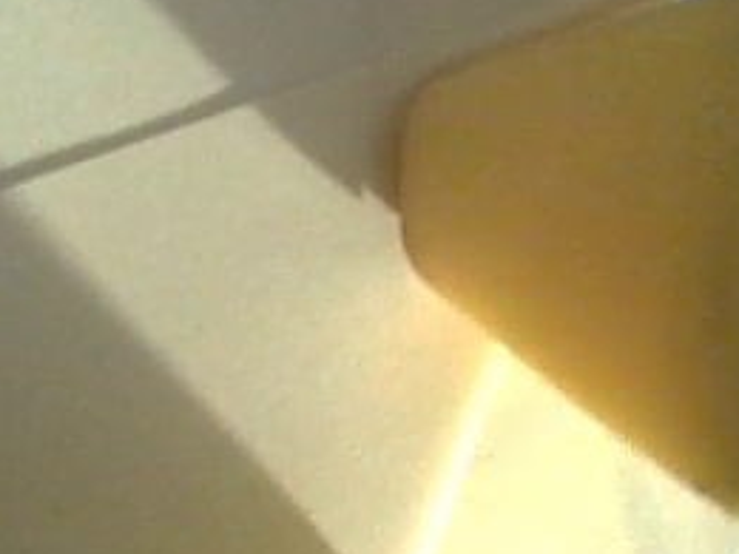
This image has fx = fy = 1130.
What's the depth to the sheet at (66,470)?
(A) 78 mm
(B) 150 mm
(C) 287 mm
A
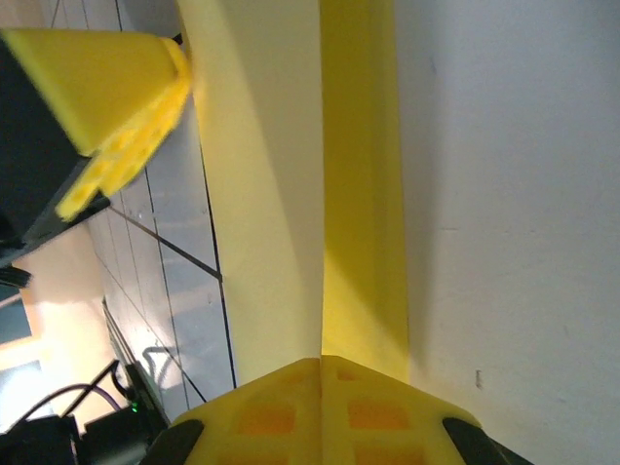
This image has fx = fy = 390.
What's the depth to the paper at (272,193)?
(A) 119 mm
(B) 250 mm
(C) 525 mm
A
